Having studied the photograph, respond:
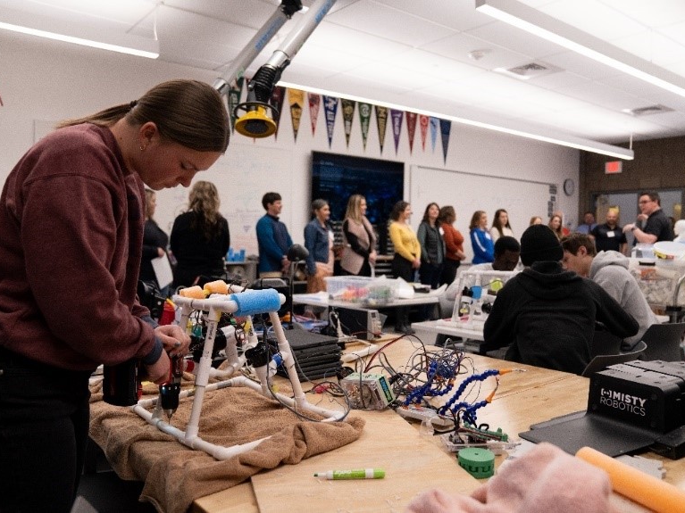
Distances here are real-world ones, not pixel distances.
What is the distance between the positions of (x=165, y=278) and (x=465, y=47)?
11.0 feet

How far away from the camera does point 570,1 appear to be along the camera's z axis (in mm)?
4154

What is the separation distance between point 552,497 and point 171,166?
36.4 inches

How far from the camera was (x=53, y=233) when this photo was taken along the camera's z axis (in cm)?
96

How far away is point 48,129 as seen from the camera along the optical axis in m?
5.04

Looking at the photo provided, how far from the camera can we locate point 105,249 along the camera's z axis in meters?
1.02

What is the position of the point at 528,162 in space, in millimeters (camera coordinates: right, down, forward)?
(3150, -1589, 9461)

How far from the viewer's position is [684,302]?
389 centimetres

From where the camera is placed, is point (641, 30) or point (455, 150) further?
point (455, 150)

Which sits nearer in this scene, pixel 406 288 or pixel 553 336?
pixel 553 336

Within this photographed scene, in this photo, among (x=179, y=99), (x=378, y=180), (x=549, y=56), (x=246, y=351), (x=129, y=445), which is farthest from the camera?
(x=378, y=180)

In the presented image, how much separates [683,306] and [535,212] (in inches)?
235

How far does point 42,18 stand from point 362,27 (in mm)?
2362

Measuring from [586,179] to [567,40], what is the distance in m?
7.41

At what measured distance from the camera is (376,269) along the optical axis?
7252 mm

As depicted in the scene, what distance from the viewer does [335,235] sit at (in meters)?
7.02

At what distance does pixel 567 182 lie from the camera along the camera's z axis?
33.5 feet

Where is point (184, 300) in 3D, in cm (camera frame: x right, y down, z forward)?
(-40, 11, 143)

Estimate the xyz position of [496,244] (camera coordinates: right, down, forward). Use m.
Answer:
(1.02, -0.08, 3.71)

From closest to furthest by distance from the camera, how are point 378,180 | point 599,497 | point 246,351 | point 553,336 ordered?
point 599,497
point 246,351
point 553,336
point 378,180

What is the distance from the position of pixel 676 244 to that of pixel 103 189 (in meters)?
4.41

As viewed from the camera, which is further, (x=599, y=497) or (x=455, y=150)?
(x=455, y=150)

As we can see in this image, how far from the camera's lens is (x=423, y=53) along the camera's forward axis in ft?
17.4
